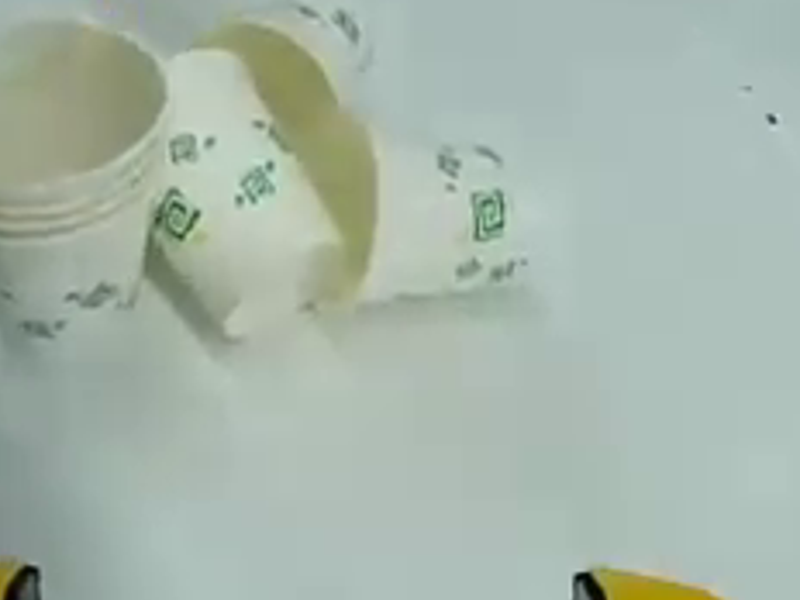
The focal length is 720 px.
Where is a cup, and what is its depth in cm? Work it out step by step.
Location: (439, 222)
Opposite edges: (412, 145), (429, 296)
Size in pixels = sqrt((429 - 412)^2 + (296 - 145)^2) = 152 px
Real size: about 5.4 cm
Depth = focal length * real size / size in pixels = 720 * 5.4 / 152 = 25.6 cm
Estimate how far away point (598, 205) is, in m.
0.345
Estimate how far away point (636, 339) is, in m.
0.294
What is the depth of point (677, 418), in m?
0.270
